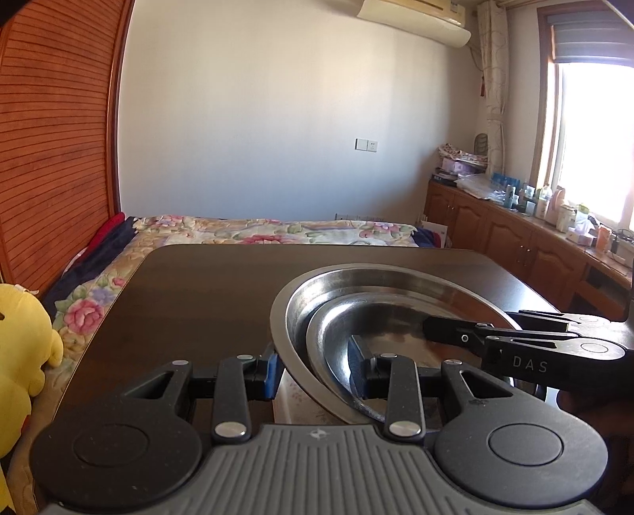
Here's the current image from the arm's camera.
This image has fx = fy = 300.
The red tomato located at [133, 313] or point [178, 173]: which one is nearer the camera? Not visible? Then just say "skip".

skip

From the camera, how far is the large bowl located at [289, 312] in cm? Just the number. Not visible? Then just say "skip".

16.0

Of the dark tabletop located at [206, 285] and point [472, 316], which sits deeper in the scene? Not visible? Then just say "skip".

dark tabletop located at [206, 285]

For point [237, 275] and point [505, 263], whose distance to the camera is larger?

point [505, 263]

